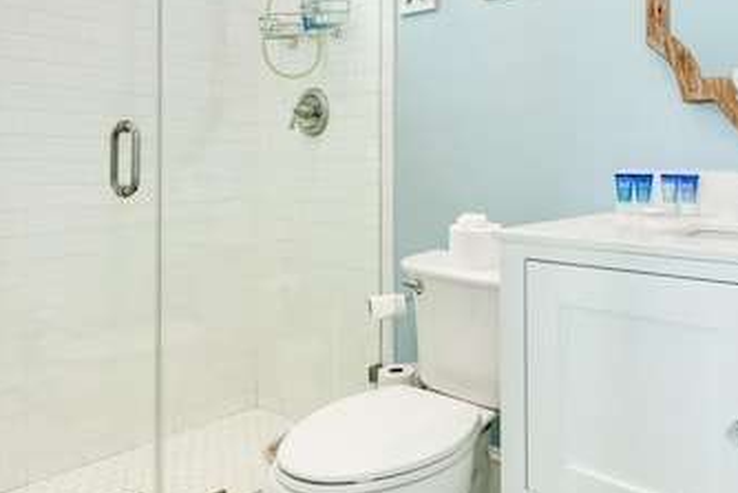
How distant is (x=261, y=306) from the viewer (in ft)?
8.44

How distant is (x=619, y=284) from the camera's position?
116 cm

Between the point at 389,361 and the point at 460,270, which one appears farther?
the point at 389,361

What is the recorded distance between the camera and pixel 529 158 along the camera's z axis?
1.87 meters

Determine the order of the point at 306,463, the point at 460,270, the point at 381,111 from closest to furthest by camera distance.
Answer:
the point at 306,463 < the point at 460,270 < the point at 381,111

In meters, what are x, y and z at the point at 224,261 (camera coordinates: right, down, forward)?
(-0.47, 0.04, 2.48)

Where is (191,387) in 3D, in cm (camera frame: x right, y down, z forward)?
(-57, 45, 248)

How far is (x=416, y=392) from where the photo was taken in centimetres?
171

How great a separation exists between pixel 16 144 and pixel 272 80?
2.59 feet

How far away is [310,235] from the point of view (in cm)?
247

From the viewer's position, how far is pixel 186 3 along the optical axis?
2278 millimetres

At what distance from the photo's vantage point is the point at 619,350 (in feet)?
3.88

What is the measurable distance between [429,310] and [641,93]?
737mm

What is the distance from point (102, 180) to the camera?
2.34 m

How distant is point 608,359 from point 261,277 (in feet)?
5.14

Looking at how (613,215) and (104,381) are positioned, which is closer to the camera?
(613,215)

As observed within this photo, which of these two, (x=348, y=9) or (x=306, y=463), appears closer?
(x=306, y=463)

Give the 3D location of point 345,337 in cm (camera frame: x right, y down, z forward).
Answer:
(-7, 29, 242)

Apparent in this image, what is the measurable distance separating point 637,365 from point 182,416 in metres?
1.72

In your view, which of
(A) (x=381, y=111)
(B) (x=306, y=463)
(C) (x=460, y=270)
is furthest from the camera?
(A) (x=381, y=111)

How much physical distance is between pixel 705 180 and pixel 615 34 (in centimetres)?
43

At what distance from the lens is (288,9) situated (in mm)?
2398

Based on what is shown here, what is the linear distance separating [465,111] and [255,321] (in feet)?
3.55
